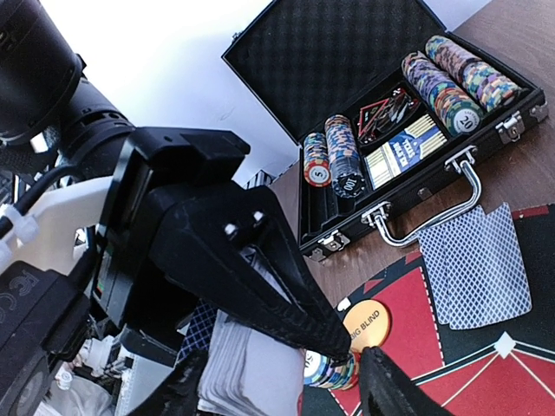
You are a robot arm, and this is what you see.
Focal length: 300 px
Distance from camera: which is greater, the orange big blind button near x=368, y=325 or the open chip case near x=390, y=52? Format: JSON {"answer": "open chip case"}
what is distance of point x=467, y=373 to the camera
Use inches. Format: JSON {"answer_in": 5.7}
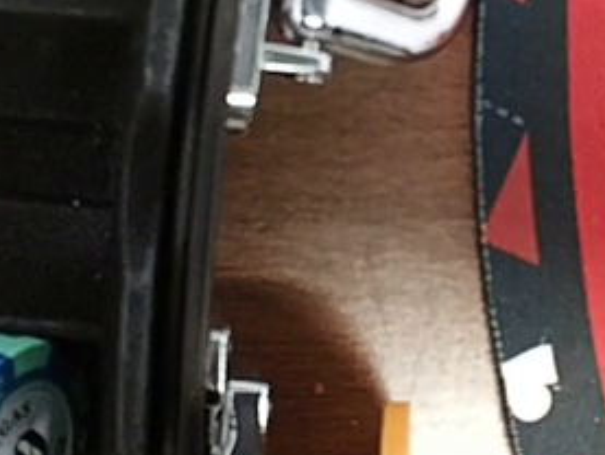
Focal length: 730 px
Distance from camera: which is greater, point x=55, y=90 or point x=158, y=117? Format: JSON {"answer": "point x=55, y=90"}
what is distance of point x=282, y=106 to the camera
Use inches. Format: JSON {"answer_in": 4.8}
